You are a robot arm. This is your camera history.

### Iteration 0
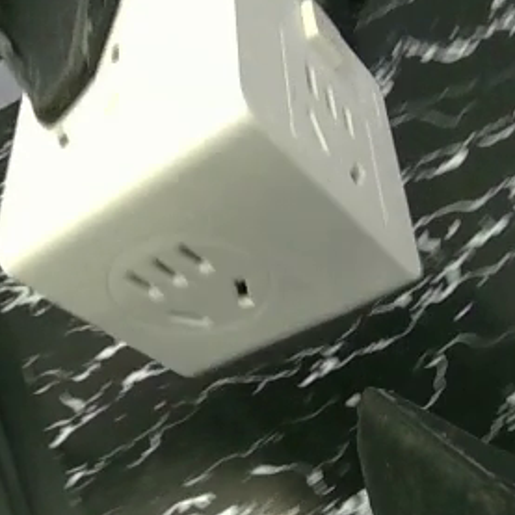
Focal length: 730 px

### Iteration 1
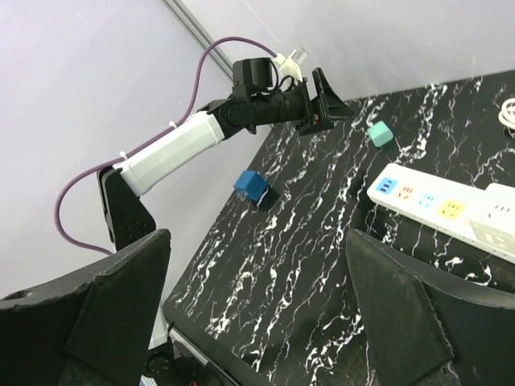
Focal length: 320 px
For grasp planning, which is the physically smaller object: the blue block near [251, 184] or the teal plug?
the teal plug
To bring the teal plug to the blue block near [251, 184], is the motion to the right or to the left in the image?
left
